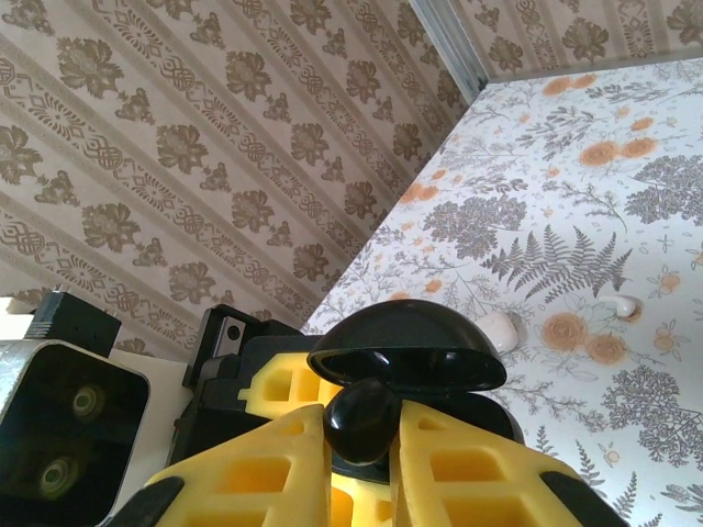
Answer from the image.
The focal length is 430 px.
1. Figure out whether the spot at (529, 139) or the spot at (449, 425) is nearer the camera. Format: JSON
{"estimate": "spot at (449, 425)"}
2. Assess if the open lid seen at (406, 340) is at a larger distance from the camera than the spot at (560, 467). Format: JSON
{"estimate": true}
3. Checking: how far is the black earbud seen at (360, 423) from my camera right now? Use centimeters. Format: JSON
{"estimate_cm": 7.7}
4. How far is the black earbud seen at (360, 423) to the open lid seen at (406, 340)? Use centimeters. Format: JSON
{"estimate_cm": 2.2}
5. The spot at (449, 425) and the spot at (529, 139): distance? Use centimeters. Format: JSON
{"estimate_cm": 60.5}
6. What's the difference between how far the spot at (664, 234) is and how far the spot at (18, 362) is from the camera? Use centimeters. Format: JSON
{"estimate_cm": 30.2}
